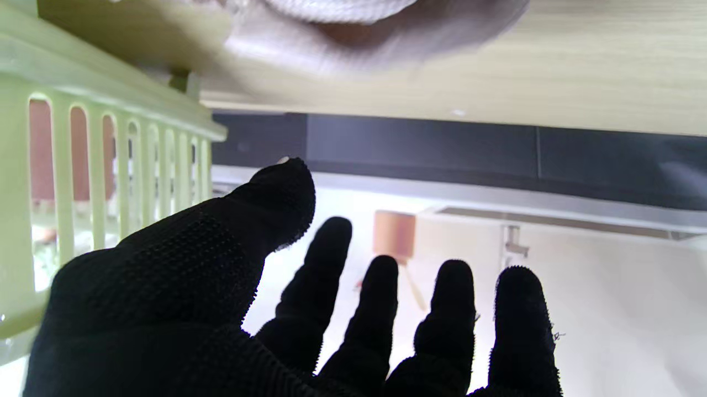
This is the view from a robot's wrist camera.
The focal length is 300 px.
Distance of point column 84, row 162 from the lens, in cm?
~17.4 centimetres
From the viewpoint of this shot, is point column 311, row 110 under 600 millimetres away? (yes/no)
Yes
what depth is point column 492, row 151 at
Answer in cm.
~44.4 centimetres
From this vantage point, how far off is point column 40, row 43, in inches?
~5.3 inches
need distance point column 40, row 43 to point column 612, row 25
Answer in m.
~0.284 metres
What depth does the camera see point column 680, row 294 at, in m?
~0.437 metres
